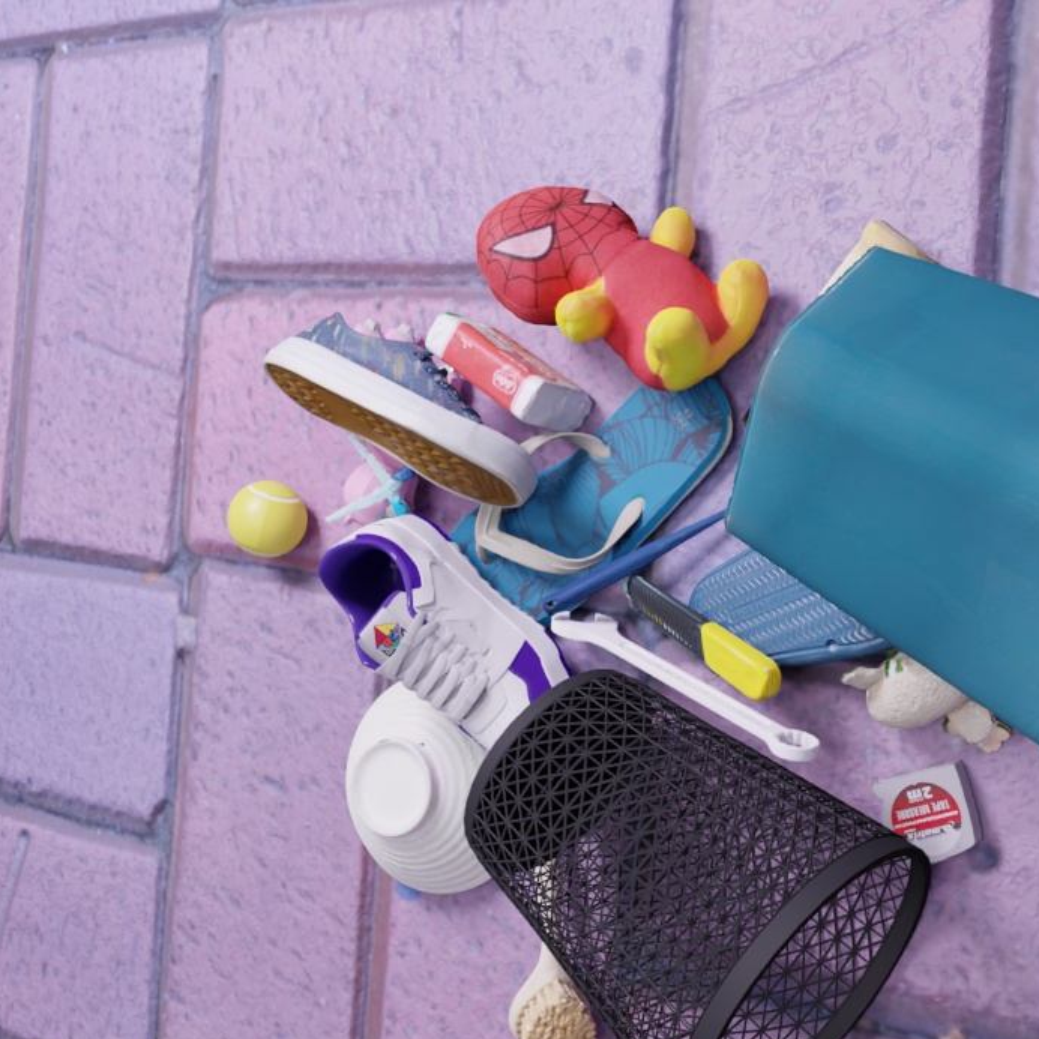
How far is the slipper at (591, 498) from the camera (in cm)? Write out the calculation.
Edges: (484, 578), (728, 396)
True size parallel to the image plane ≈ 22.7 cm
Apparent size = √((728 − 484)² + (578 − 396)²) = 304 px
Focal length ≈ 1380 px
Depth = focal length × true size ÷ apparent size = 1380 × 22.7 ÷ 304 = 103.0 cm
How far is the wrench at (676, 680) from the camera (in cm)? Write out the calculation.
Edges: (559, 612), (816, 755)
True size parallel to the image plane ≈ 19.9 cm
Apparent size = √((816 − 559)² + (755 − 612)²) = 294 px
Depth = focal length × true size ÷ apparent size = 1380 × 19.9 ÷ 294 = 93.4 cm
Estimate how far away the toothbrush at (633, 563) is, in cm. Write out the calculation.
Edges: (543, 614), (717, 512)
True size parallel to the image plane ≈ 14.5 cm
Apparent size = √((717 − 543)² + (614 − 512)²) = 202 px
Depth = focal length × true size ÷ apparent size = 1380 × 14.5 ÷ 202 = 99.1 cm
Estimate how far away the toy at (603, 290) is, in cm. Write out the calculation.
Edges: (492, 208), (748, 343)
True size parallel to the image plane ≈ 20.5 cm
Apparent size = √((748 − 492)² + (343 − 208)²) = 289 px
Depth = focal length × true size ÷ apparent size = 1380 × 20.5 ÷ 289 = 97.9 cm
